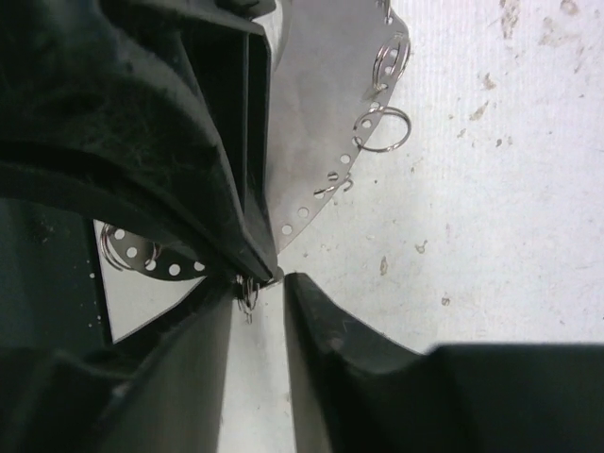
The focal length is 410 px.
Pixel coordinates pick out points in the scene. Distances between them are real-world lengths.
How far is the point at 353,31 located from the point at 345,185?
7.7 cm

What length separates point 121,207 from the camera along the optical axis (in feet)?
0.28

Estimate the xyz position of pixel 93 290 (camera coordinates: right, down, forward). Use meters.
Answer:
(-0.114, 0.035, 0.215)

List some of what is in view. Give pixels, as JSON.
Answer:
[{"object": "keyring", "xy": [358, 142]}]

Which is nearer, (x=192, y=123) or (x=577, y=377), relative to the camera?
(x=577, y=377)

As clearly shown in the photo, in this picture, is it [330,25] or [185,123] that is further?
[330,25]

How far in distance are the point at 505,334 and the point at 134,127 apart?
26.3 centimetres

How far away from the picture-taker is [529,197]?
0.24 metres

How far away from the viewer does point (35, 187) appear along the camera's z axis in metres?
0.07

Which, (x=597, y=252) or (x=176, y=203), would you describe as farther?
(x=597, y=252)

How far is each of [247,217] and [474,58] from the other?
173mm

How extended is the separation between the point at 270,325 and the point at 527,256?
156 millimetres

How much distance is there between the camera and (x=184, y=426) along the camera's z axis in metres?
0.07

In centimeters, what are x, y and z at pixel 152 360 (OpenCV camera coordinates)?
(-2.5, 2.2, 6.6)

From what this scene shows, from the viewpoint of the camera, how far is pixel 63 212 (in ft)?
0.67

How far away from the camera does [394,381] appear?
1.62 inches

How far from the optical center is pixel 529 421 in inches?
1.26

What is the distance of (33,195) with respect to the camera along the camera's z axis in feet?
0.24
